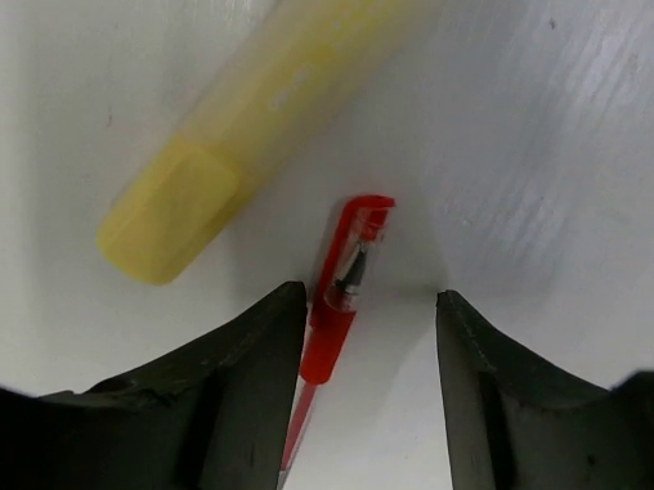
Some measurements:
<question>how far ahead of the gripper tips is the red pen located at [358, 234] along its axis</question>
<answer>Approx. 9 millimeters</answer>
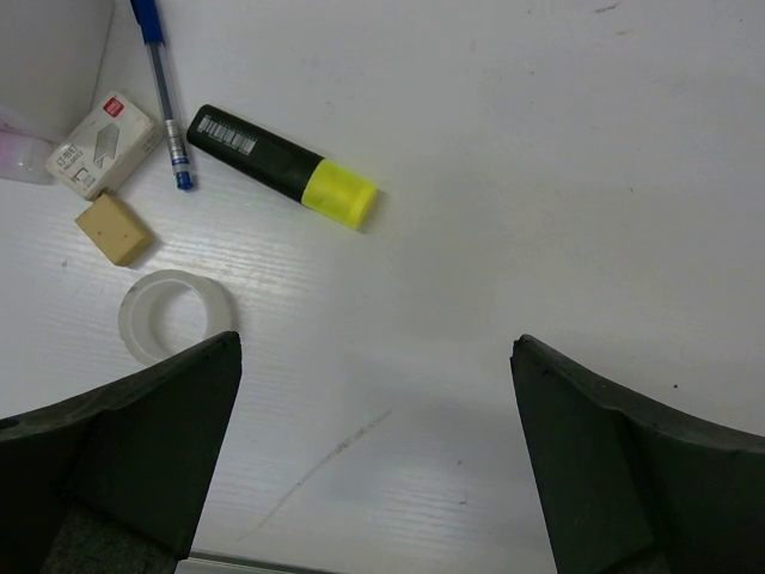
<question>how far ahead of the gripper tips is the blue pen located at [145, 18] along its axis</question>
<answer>Approx. 194 millimeters</answer>
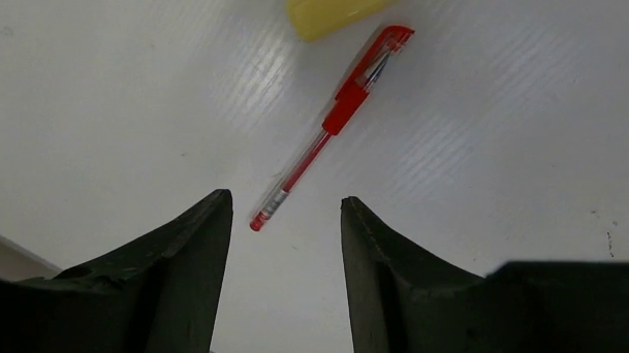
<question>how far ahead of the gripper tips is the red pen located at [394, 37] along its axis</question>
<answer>Approx. 87 millimeters</answer>
